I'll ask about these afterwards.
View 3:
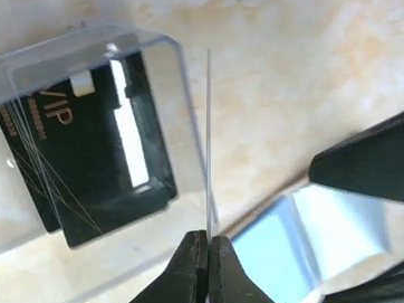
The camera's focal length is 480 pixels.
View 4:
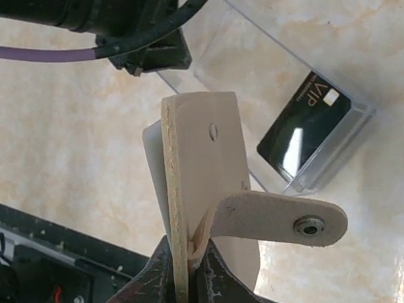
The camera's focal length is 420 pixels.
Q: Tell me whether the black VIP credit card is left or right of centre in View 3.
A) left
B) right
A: A
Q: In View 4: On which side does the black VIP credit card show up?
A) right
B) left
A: A
